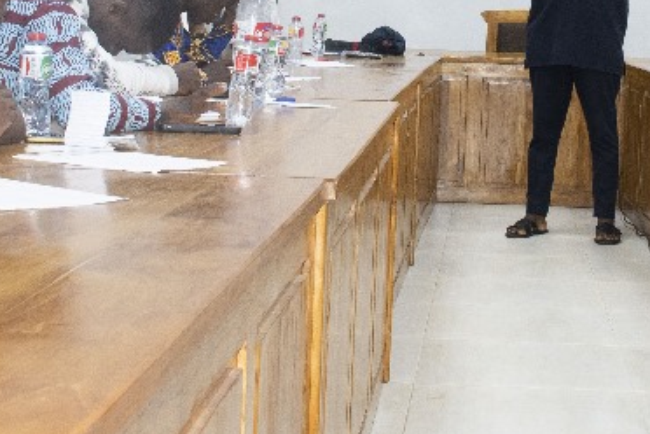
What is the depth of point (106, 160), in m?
1.968
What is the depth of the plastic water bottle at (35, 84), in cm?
243.8
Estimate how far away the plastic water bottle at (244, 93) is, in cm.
273.6
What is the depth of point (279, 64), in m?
3.439
